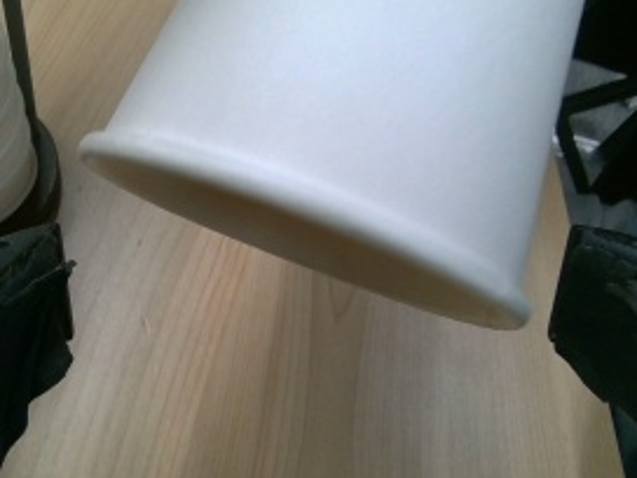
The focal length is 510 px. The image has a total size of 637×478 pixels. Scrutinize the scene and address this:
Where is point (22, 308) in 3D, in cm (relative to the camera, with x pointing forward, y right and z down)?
(7.0, -4.3, 1.0)

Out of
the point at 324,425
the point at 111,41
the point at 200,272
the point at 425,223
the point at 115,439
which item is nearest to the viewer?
the point at 425,223

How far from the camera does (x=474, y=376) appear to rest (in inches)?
9.13

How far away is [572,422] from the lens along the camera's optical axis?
0.233 metres

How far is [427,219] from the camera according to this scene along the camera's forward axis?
6.4 centimetres

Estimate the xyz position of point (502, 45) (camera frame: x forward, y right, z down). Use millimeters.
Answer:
(73, 25, -27)

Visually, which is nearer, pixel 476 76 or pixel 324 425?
pixel 476 76

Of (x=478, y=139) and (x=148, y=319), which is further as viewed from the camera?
(x=148, y=319)

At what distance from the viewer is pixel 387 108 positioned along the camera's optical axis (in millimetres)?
64

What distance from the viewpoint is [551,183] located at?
1.051 feet

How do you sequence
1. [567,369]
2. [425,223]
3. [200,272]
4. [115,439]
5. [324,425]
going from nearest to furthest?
1. [425,223]
2. [115,439]
3. [324,425]
4. [200,272]
5. [567,369]

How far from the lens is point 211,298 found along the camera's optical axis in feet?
0.712

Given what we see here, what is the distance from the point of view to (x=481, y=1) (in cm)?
7.2

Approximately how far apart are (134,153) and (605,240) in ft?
0.238

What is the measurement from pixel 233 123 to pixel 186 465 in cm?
15.4

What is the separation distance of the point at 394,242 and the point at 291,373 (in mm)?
158

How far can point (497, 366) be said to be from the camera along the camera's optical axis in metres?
0.238

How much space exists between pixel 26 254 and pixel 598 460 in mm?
239

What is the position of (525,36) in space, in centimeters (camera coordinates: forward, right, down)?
(7.6, 2.9, -2.9)

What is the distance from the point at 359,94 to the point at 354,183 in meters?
0.012

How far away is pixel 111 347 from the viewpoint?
0.193m

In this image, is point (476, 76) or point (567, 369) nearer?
point (476, 76)

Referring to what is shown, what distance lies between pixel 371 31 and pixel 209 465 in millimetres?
164
